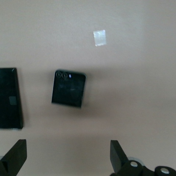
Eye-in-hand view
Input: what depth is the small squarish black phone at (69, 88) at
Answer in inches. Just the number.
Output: 12.7
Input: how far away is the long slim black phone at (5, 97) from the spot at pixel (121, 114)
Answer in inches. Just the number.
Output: 11.3
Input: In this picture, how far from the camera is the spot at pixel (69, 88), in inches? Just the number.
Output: 12.7
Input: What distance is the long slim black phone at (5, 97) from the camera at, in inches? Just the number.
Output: 12.9
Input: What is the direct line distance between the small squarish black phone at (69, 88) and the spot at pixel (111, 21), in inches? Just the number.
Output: 6.7
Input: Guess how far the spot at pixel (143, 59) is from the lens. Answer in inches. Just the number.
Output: 12.7
